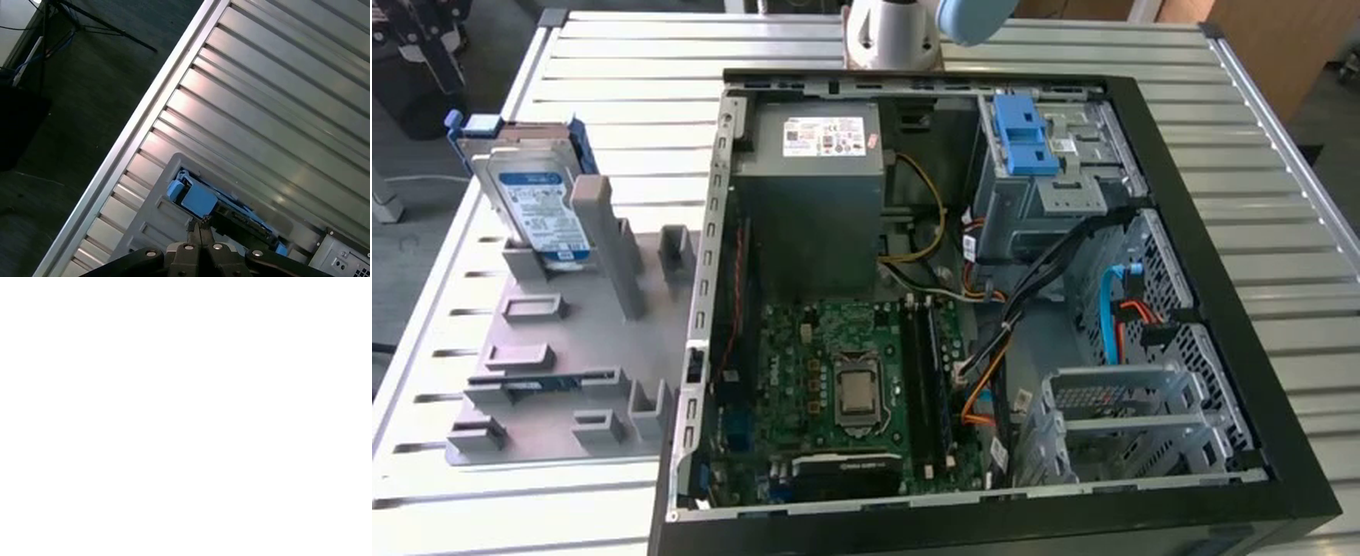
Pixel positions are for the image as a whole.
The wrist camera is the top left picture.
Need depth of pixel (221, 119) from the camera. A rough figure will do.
Roughly 0.36 m

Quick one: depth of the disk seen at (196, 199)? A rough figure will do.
Roughly 0.20 m

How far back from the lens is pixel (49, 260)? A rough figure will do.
Roughly 0.35 m

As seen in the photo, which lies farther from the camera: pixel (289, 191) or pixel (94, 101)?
Pixel (94, 101)

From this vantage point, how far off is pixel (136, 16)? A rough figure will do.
Roughly 1.21 m

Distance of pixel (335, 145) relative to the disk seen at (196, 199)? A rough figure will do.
Roughly 0.28 m

